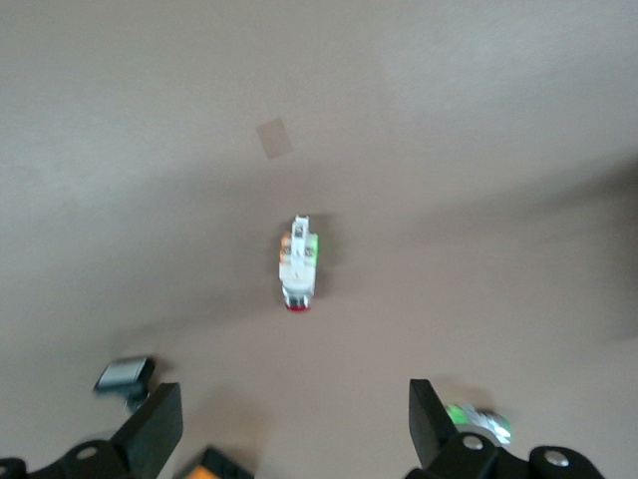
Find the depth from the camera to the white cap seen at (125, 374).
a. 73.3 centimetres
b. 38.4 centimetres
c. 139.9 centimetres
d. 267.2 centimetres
b

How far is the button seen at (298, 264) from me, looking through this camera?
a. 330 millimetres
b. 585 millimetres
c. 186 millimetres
a

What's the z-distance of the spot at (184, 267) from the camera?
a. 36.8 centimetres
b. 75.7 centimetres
a

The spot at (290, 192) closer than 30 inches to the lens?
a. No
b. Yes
b

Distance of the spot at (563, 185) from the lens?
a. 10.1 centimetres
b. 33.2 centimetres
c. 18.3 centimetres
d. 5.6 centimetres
b

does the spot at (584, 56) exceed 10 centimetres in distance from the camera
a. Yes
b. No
a

